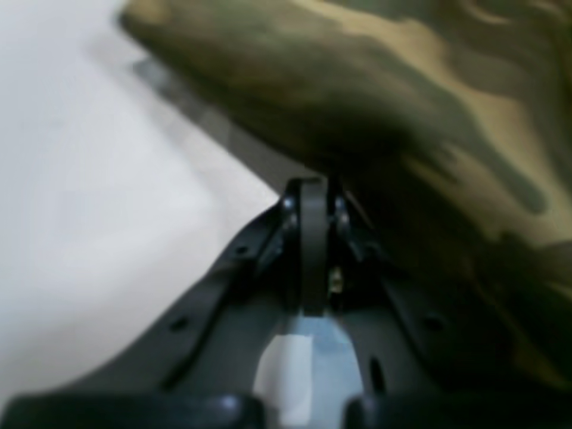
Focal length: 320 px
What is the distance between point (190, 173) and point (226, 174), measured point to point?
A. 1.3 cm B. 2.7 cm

A.

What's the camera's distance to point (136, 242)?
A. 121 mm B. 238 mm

A.

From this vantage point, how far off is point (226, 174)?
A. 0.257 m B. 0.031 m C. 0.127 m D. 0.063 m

C.

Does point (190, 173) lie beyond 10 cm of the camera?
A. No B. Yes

B.

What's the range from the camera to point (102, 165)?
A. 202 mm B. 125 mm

B.

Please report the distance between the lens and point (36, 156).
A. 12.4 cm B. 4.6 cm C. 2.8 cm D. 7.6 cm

A.

